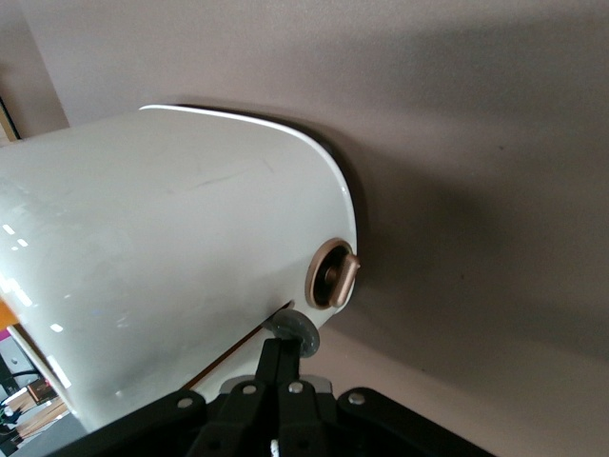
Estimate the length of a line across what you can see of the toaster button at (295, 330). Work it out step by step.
Real size ≈ 2.4 cm
Edge pixels: (274, 314), (318, 348)
Size in pixels = sqrt((318 - 274)^2 + (348 - 314)^2) = 56 px
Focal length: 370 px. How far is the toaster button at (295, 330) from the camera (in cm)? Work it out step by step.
Distance = focal length * real size / size in pixels = 370 * 2.4 / 56 = 15.9 cm
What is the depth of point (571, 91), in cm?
13.3
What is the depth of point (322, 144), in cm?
21.5
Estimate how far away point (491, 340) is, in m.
0.199
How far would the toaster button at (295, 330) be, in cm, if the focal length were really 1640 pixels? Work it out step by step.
Distance = focal length * real size / size in pixels = 1640 * 2.4 / 56 = 70.3 cm
